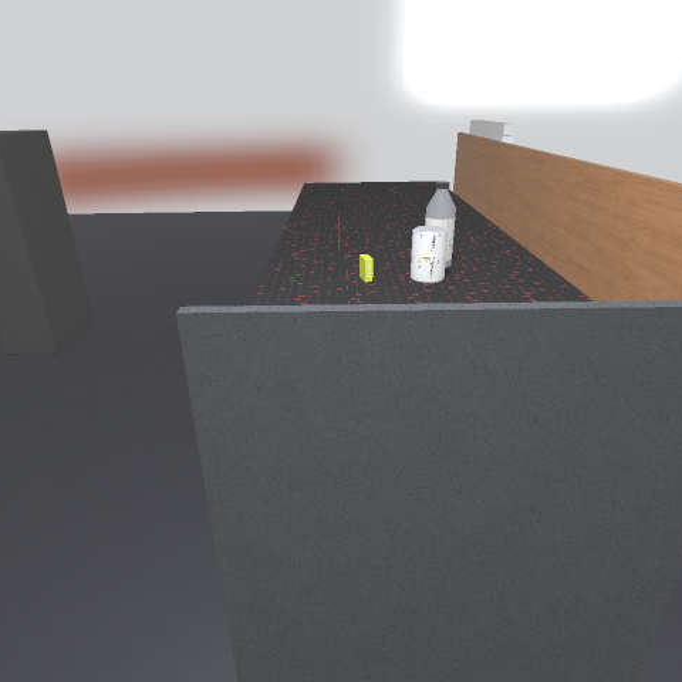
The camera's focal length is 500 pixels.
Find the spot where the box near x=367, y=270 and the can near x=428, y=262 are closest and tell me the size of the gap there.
3.4 inches
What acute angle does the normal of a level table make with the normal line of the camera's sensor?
64 deg
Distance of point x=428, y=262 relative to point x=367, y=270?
5.1 inches
